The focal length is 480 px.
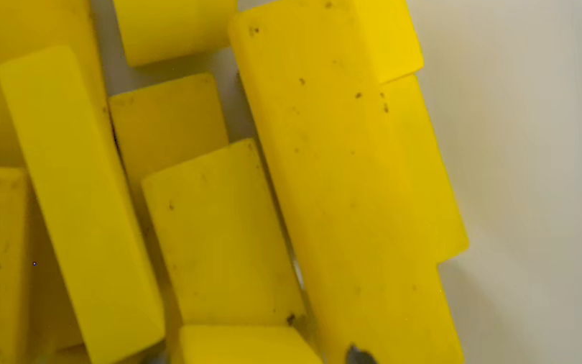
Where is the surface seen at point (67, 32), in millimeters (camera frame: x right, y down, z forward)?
(-58, -37, 118)

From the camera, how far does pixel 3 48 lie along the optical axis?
11.4 centimetres

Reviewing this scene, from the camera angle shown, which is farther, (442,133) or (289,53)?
(442,133)

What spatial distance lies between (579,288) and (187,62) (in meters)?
0.11

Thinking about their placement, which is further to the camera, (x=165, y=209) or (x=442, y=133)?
(x=442, y=133)

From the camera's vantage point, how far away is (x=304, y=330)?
12.1 centimetres

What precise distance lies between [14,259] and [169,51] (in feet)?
0.19

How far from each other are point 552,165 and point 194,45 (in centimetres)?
8.8

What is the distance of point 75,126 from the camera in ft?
0.32

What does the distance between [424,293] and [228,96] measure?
0.07 meters

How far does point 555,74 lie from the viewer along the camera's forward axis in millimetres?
105

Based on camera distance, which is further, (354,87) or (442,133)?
(442,133)

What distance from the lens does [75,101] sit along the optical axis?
3.80 inches

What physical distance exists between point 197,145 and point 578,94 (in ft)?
0.30

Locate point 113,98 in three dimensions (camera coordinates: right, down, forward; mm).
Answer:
(-48, -21, 124)

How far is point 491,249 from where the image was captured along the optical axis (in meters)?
0.13

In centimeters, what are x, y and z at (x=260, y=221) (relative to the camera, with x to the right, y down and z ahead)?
(-0.8, 0.8, 11.6)

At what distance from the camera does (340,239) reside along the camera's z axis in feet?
0.37

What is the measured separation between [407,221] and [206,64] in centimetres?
7.1

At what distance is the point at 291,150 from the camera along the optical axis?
4.29 inches

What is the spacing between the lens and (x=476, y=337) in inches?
5.38
